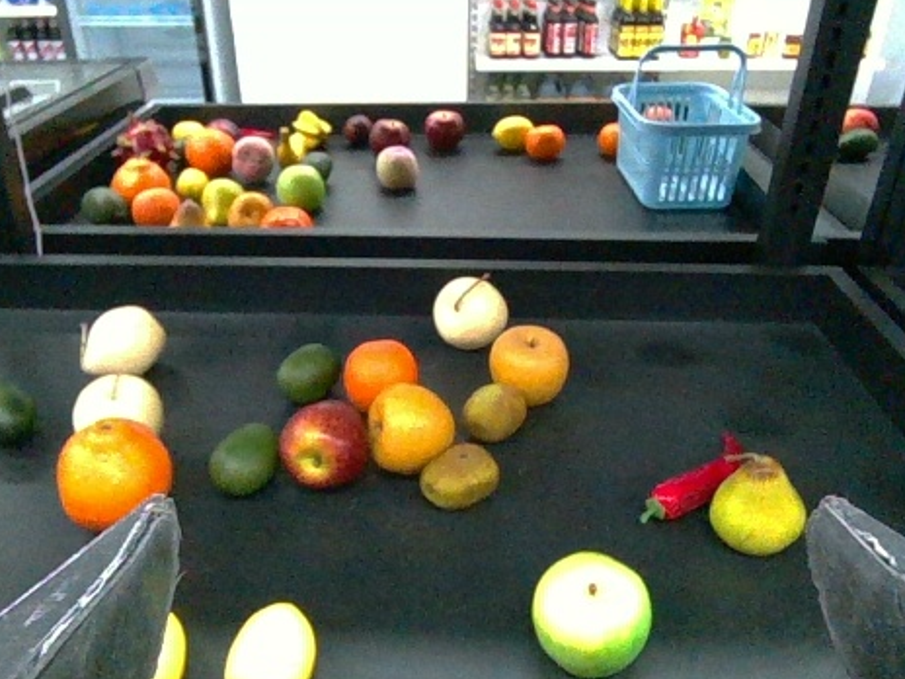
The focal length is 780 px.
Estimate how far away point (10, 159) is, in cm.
99.4
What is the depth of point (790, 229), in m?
1.004
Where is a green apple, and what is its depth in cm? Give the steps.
Position in the image: (590, 601)
Edge pixels: (548, 569), (634, 656)
Size in pixels = sqrt((634 - 548)^2 + (656 - 569)^2) = 122 px
Real size ≈ 8.2 cm
Distance = focal length * real size / size in pixels = 780 * 8.2 / 122 = 52.4 cm
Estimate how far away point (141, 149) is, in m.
1.449
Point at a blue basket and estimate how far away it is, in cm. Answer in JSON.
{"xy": [681, 159], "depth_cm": 134.0}
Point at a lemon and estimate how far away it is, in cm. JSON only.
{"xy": [511, 129], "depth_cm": 164.9}
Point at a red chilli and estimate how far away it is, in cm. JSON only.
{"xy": [681, 494], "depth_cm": 68.4}
